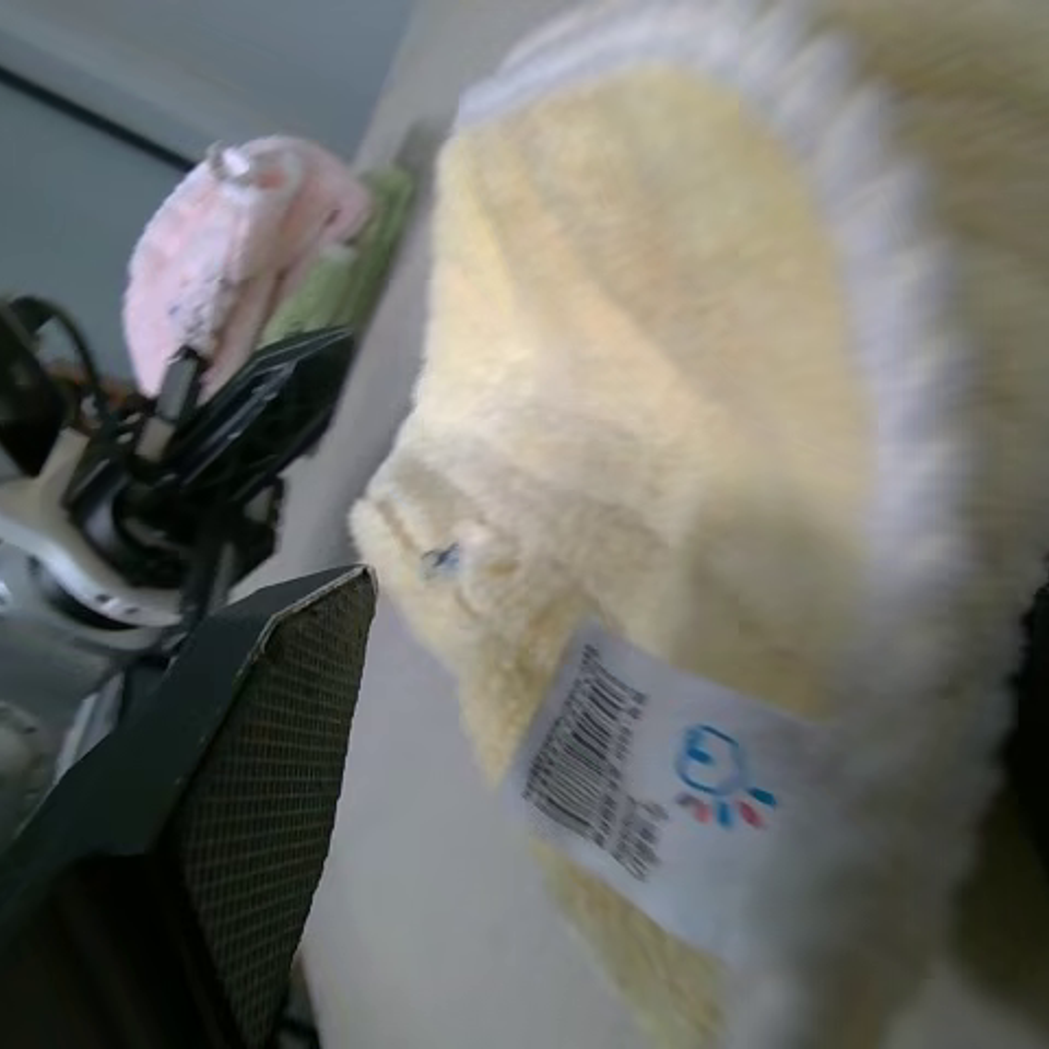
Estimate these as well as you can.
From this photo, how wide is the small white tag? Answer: 2.4 cm
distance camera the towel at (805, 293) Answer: 7.6 cm
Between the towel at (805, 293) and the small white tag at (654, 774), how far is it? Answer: 4.8 cm
